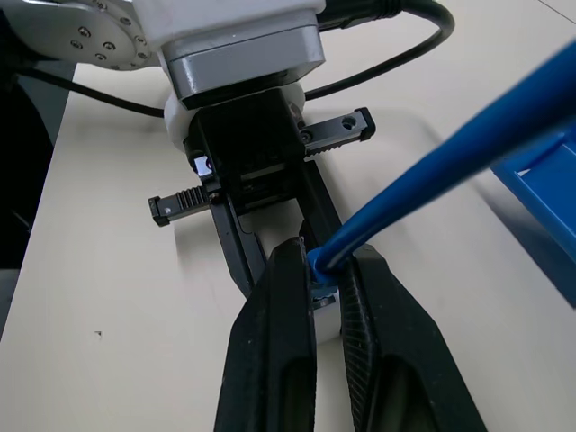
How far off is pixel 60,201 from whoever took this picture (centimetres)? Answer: 21
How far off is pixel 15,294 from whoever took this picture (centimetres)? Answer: 18
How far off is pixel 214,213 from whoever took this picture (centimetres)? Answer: 14
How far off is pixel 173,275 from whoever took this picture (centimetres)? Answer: 18
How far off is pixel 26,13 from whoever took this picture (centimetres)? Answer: 17
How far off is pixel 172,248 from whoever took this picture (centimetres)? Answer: 19
